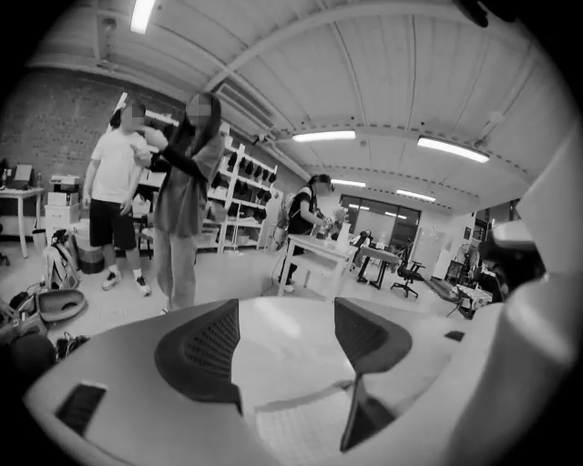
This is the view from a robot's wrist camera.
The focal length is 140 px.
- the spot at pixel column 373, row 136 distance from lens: 1.94 m
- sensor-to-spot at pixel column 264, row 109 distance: 2.04 m
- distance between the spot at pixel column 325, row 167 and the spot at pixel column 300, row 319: 4.94 m
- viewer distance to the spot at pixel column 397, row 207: 4.44 m
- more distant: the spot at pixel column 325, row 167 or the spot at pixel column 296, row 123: the spot at pixel column 325, row 167
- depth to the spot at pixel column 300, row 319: 0.34 m
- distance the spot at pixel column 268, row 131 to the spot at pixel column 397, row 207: 5.09 m
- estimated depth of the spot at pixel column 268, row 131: 2.50 m
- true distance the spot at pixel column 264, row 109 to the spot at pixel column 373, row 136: 2.05 m
